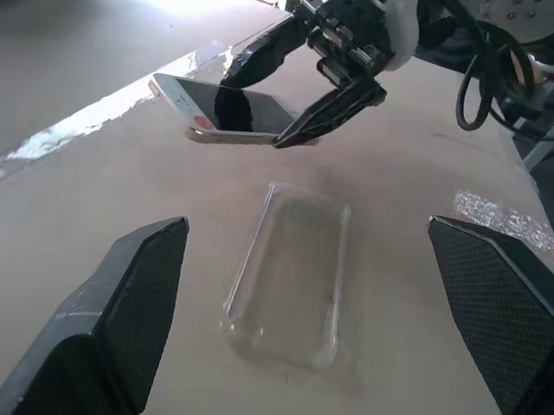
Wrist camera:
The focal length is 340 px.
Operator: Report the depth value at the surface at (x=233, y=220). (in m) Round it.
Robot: 0.22
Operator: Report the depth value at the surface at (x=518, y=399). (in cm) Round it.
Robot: 6
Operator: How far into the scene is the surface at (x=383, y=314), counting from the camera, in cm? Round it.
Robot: 19
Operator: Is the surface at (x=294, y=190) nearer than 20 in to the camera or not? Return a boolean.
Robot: True
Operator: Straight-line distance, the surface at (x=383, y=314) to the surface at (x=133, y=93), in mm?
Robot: 258
